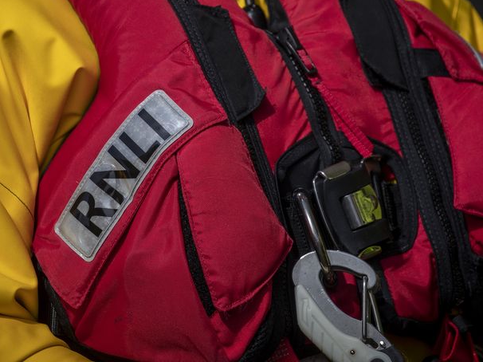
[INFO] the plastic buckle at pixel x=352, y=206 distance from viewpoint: 1.008m
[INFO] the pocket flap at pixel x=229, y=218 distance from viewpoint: 0.958m
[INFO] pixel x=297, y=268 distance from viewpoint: 0.987m
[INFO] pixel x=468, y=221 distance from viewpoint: 1.052m
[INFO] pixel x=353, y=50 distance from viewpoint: 1.089m
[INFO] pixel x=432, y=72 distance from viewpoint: 1.088m
